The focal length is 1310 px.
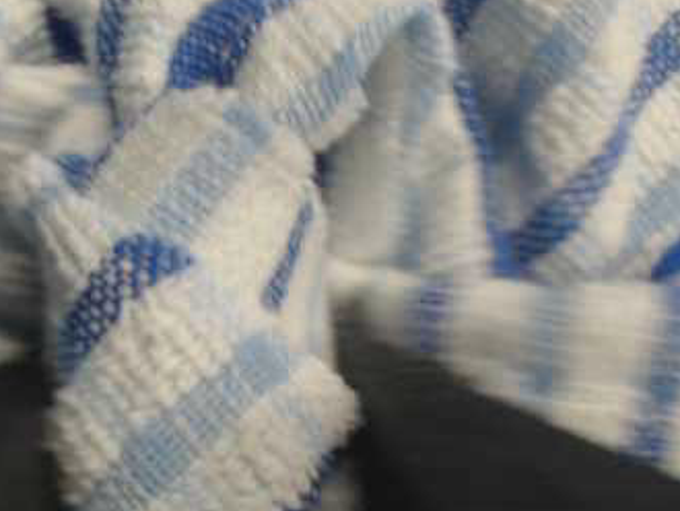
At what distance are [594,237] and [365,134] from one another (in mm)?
31

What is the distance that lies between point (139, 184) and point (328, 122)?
2.4cm

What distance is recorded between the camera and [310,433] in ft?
0.373

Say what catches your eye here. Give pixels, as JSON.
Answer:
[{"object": "towel", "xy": [205, 444]}]

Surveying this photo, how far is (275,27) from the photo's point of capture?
0.140 m

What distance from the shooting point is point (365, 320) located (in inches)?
6.06

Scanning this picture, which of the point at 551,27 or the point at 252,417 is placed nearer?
the point at 252,417

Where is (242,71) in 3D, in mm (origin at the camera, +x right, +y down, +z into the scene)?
(-10, -20, 139)

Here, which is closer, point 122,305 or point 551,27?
point 122,305

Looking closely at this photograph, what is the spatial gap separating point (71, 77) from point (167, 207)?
31mm

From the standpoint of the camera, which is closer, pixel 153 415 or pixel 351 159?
pixel 153 415

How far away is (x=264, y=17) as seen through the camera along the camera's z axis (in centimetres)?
14.0

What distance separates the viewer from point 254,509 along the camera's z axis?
0.112 m

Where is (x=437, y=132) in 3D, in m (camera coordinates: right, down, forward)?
(0.011, -0.014, 0.155)

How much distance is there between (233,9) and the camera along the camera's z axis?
0.464ft

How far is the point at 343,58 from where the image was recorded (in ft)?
0.459

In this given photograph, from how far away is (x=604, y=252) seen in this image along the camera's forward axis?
162mm

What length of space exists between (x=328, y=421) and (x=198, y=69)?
45 millimetres
